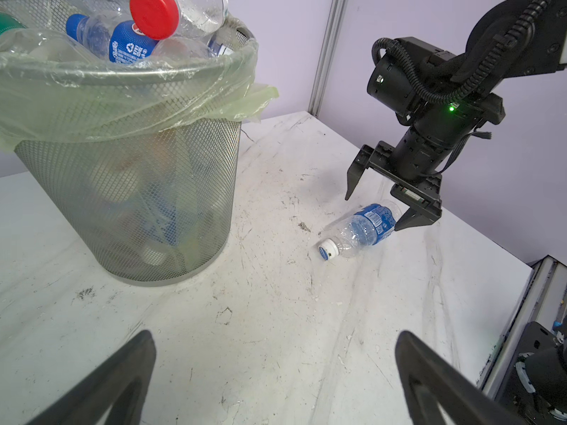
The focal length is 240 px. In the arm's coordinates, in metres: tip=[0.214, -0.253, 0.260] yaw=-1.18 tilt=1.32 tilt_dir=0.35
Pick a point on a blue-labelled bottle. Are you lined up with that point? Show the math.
Blue-labelled bottle: at (367, 225)
Going straight down, the gripper lands: below the image
Offset right in the image ≈ 0.186 m
Offset up in the image ≈ 0.258 m
Image right, in the arm's axes = (cos(yaw), sin(yaw)) = (cos(-1.18), sin(-1.18)) = (0.381, -0.925)
Image up, in the arm's axes = (-sin(yaw), cos(yaw)) = (0.925, 0.381)
Move = offset right × image right + offset up × image up = 0.186 × (0.381, -0.925) + 0.258 × (0.925, 0.381) = (0.310, -0.074) m
Target = tip + move = (0.214, -0.253) + (0.310, -0.074) = (0.524, -0.327) m
Distance to move = √(0.310² + (-0.074)²) = 0.319 m
Lined up (within 0.02 m)? 0.319 ≥ 0.02, so no
